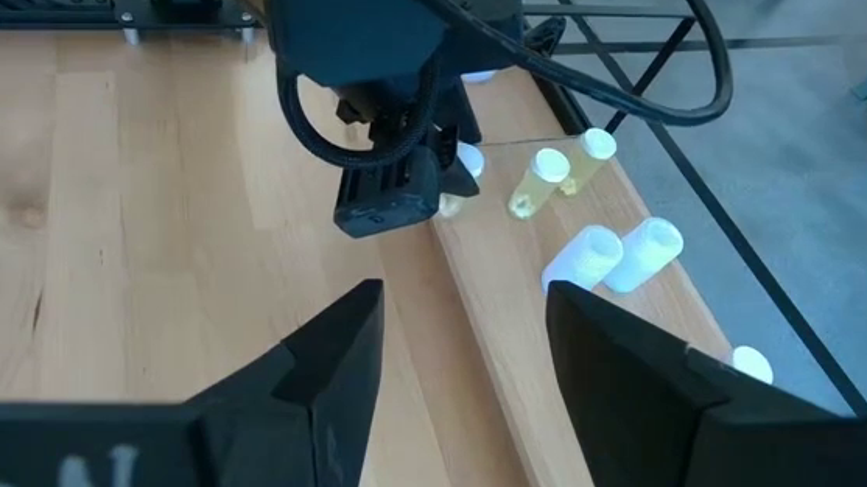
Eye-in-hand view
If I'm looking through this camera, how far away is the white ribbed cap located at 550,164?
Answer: about 14.4 inches
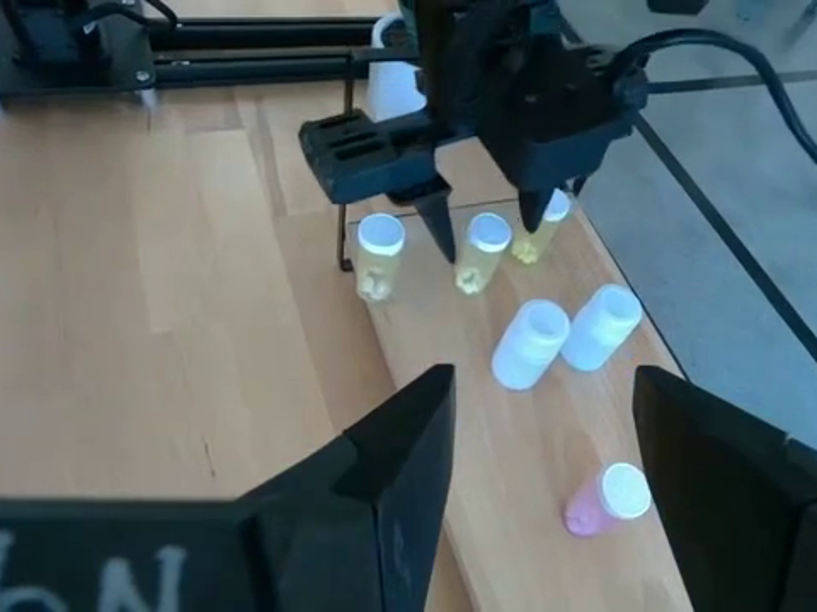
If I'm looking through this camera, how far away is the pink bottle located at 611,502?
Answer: about 10.5 inches
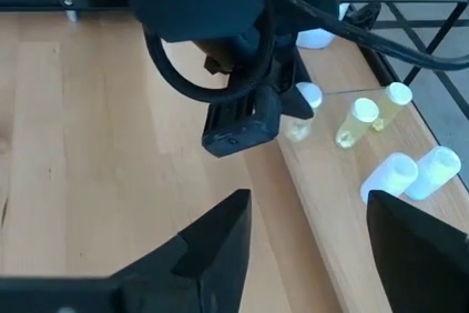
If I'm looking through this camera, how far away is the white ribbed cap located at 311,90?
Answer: about 13.3 inches
